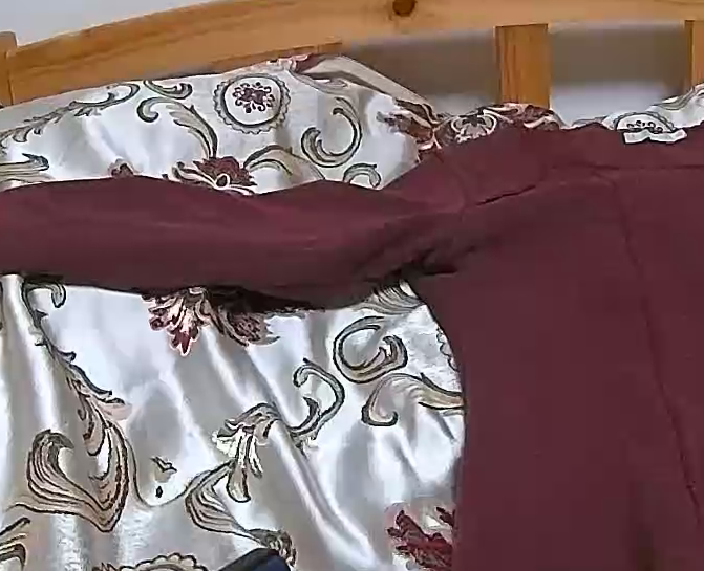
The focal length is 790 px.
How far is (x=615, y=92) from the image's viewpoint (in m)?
0.703

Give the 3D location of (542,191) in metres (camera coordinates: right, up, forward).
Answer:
(0.125, 0.064, 0.512)

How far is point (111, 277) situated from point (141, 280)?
0.017 meters

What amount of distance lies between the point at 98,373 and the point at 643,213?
342 mm

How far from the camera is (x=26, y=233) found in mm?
410

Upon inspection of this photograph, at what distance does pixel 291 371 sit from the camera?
42.4 centimetres

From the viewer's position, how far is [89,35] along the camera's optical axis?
66.5 cm

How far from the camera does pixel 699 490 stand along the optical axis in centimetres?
28.4

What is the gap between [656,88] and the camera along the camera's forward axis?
0.699 meters

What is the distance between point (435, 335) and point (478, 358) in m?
0.040

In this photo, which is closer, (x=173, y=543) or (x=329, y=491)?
(x=173, y=543)

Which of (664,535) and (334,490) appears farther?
(334,490)

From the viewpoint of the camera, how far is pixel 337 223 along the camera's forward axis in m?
0.481

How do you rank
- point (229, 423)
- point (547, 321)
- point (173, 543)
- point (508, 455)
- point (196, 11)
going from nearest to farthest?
point (173, 543) < point (508, 455) < point (229, 423) < point (547, 321) < point (196, 11)

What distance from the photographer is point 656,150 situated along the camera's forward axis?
57.3cm

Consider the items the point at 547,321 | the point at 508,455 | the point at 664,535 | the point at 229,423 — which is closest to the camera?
the point at 664,535

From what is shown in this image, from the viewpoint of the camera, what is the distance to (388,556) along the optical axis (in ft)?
0.964

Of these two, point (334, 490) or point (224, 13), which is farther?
point (224, 13)

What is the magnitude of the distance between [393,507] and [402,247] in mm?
196

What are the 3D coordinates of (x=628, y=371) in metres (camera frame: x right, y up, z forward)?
(0.133, -0.041, 0.362)

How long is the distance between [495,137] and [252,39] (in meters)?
0.232

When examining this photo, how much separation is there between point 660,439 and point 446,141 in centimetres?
38.2

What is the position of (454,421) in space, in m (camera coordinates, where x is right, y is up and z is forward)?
(0.049, -0.066, 0.376)
